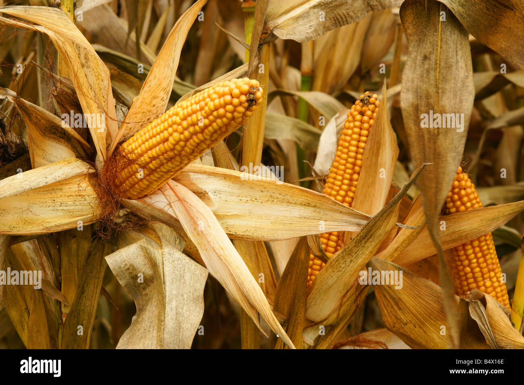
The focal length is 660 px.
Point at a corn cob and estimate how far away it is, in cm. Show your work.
Location: (347, 170)
Opposite edges: (309, 284), (369, 91)
Span in the image = √((369 − 309)² + (284 − 91)²) = 202 px
Real span ≈ 17.7 cm
Distance = focal length × real span ÷ span in the image = 660 × 17.7 ÷ 202 = 57.8 cm
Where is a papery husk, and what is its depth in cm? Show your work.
Location: (265, 205)
Opposite edges: (146, 199), (361, 227)
Span in the image = √((361 − 146)² + (227 − 199)²) = 217 px
Real span ≈ 17.6 cm
Distance = focal length × real span ÷ span in the image = 660 × 17.6 ÷ 217 = 53.5 cm
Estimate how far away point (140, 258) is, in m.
0.506
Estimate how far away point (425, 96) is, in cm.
51.2
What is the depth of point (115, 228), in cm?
54.9
